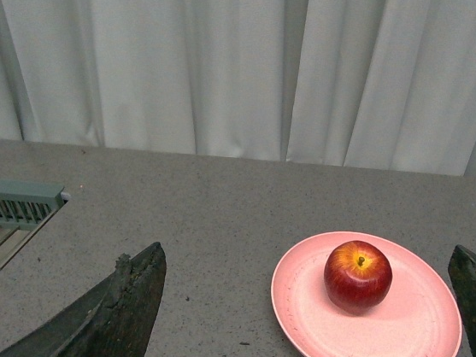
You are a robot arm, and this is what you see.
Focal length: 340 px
To line the gripper up with the glossy dark-red apple, it should move 0.086 m right and 0.202 m down.
Judging by the wrist camera, the tool tip reaches alignment with the salmon-pink plate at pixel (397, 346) by moving down.
The approach-axis offset between the TCP and the salmon-pink plate is 0.164 m.
Measured against the claw, the salmon-pink plate lies right.
